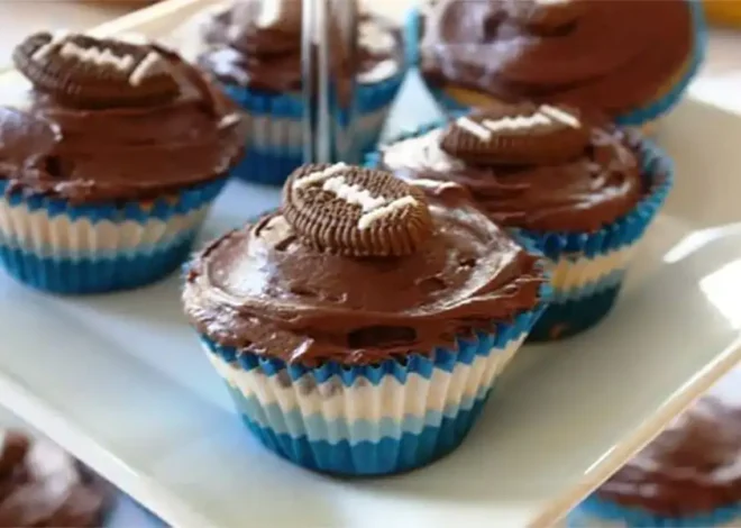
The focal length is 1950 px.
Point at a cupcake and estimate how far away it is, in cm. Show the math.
Location: (362, 318)
Edges: (200, 335), (543, 294)
Apparent size = sqrt((543 - 200)^2 + (335 - 294)^2) = 345 px
True size ≈ 6.8 cm
Distance from the camera = focal length * true size / apparent size = 1950 * 6.8 / 345 = 38.4 cm
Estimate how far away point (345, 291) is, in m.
0.374
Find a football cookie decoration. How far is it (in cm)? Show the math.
Location: (356, 210)
Edges: (283, 194), (431, 227)
Apparent size = sqrt((431 - 283)^2 + (227 - 194)^2) = 152 px
True size ≈ 3.0 cm
Distance from the camera = focal length * true size / apparent size = 1950 * 3.0 / 152 = 38.5 cm
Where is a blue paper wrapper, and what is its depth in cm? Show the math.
Location: (369, 400)
Edges: (241, 417), (494, 383)
Apparent size = sqrt((494 - 241)^2 + (417 - 383)^2) = 255 px
True size ≈ 5.0 cm
Distance from the camera = focal length * true size / apparent size = 1950 * 5.0 / 255 = 38.2 cm
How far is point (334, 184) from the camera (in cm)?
39.1
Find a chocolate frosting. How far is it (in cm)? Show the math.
Location: (359, 292)
Edges: (184, 302), (541, 272)
Apparent size = sqrt((541 - 184)^2 + (302 - 272)^2) = 358 px
True size ≈ 7.0 cm
Distance from the camera = focal length * true size / apparent size = 1950 * 7.0 / 358 = 38.1 cm
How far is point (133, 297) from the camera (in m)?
0.449
